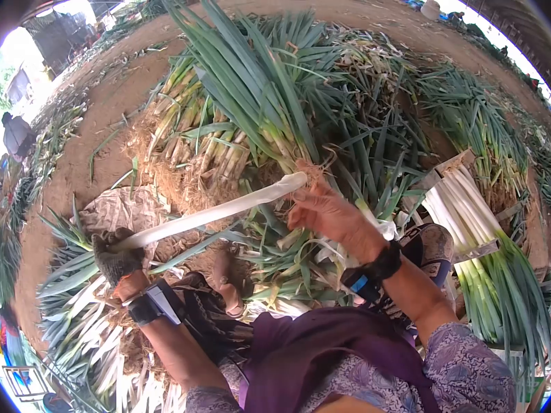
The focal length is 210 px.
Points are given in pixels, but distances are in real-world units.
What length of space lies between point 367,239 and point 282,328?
10.13 inches

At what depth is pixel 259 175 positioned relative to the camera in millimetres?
721

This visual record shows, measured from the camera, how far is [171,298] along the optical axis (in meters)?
0.243

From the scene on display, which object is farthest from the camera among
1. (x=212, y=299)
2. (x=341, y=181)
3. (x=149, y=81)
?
(x=149, y=81)

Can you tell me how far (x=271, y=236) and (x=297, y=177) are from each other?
1.594ft

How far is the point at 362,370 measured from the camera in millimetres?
183

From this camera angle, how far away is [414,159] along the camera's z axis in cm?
76.7

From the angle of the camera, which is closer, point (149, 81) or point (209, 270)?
point (209, 270)

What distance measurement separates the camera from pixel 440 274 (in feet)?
0.972

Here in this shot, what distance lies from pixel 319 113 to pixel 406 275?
0.726m

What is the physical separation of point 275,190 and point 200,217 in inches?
4.32

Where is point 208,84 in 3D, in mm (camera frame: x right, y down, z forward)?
(-204, -372, 544)

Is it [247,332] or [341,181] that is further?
[341,181]

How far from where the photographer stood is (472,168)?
0.712 metres

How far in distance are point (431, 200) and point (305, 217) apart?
48.0cm

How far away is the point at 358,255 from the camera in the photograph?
29.2 centimetres

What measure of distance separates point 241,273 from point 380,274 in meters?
0.544

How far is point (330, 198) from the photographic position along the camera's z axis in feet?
0.915

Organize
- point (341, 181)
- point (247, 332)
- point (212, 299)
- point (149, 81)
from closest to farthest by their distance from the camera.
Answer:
point (247, 332)
point (212, 299)
point (341, 181)
point (149, 81)

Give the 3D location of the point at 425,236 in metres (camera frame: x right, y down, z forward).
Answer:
(0.288, 0.056, 0.328)

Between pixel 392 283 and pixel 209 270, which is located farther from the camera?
pixel 209 270

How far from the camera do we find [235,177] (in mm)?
665

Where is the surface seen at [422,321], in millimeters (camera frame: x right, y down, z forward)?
(225, 173, 229)
